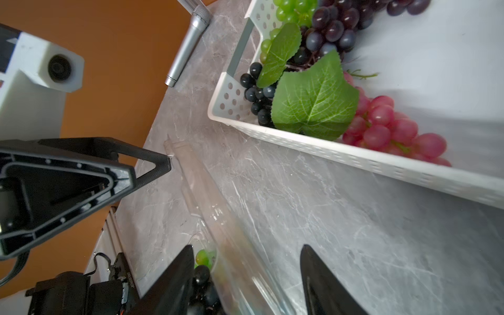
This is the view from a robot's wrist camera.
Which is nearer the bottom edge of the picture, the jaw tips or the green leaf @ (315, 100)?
the jaw tips
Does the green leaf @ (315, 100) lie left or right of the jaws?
right
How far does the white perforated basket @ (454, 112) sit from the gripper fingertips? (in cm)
20.4 cm
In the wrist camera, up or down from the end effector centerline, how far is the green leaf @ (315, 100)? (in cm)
up: 5.7 cm
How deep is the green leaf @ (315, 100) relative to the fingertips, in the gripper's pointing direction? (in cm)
10.3 cm
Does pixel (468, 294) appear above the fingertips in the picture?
no
